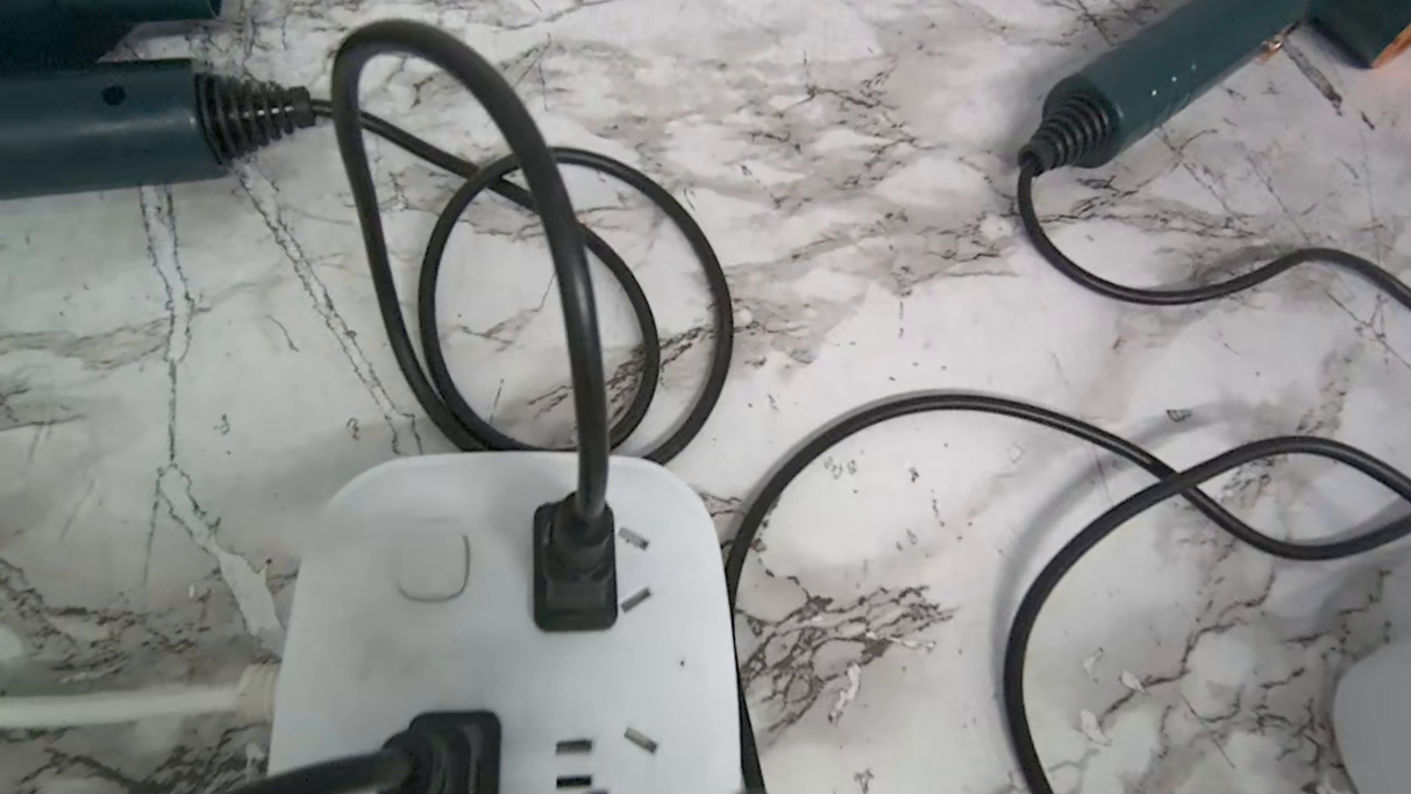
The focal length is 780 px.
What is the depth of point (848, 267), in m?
0.259
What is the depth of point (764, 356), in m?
0.240
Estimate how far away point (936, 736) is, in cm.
20.1
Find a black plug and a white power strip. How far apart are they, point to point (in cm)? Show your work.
Black plug: at (575, 543), depth ≈ 14.5 cm
White power strip: at (412, 635), depth ≈ 15.9 cm
Offset across the image ≈ 4.0 cm
Depth offset = 15.9 − 14.5 = 1.4 cm
Total distance = √(offset across the image² + depth offset²) = √(4.0² + 1.4²) = 4.2 cm
